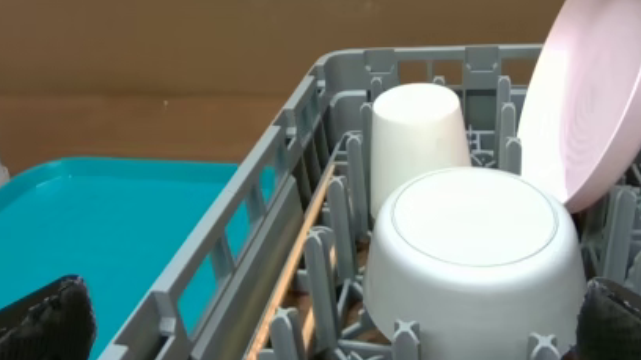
required lateral move for the teal tray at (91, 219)	Left.
remaining end effector advance to the teal tray	30.8 cm.
